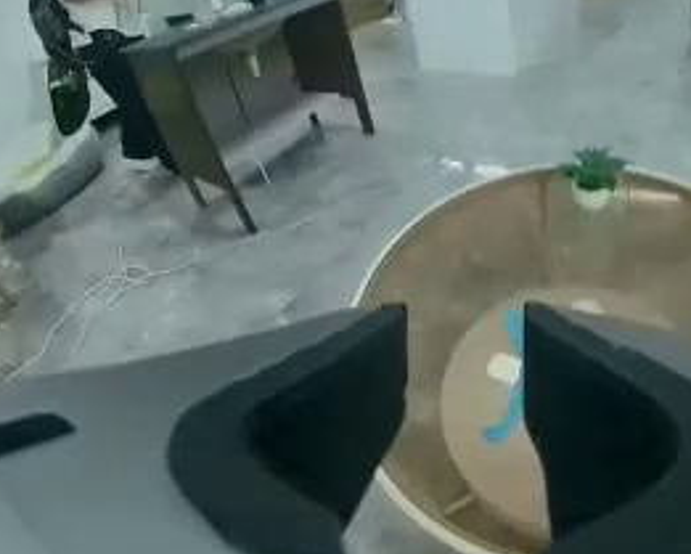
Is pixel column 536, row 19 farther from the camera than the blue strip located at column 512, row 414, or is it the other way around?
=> pixel column 536, row 19
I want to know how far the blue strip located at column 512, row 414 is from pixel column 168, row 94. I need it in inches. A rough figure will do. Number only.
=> 52
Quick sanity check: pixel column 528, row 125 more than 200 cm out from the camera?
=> No
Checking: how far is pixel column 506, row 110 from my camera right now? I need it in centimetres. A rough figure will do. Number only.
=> 159
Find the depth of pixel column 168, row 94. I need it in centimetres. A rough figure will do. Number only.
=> 126
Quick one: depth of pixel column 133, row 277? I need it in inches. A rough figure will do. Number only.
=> 62
